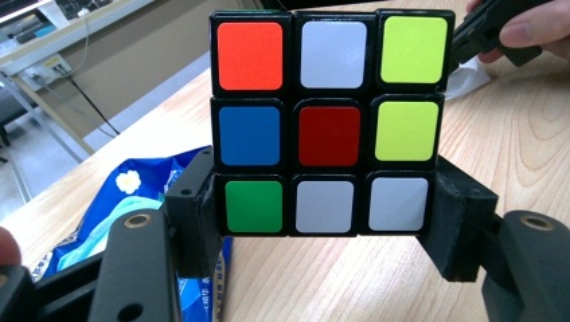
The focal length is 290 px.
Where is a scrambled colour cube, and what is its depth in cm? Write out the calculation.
Position in the image: (326, 121)
Edges: (212, 124), (439, 122)
Apparent size = √((439 − 212)² + (124 − 122)²) = 227 px
Actual size ≈ 6.1 cm
Depth = focal length × actual size / apparent size = 290 × 6.1 / 227 = 7.8 cm
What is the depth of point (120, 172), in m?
0.263
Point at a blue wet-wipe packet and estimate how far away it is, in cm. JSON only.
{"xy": [127, 201], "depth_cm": 24.7}
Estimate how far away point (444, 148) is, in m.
0.221
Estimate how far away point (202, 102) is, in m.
0.422
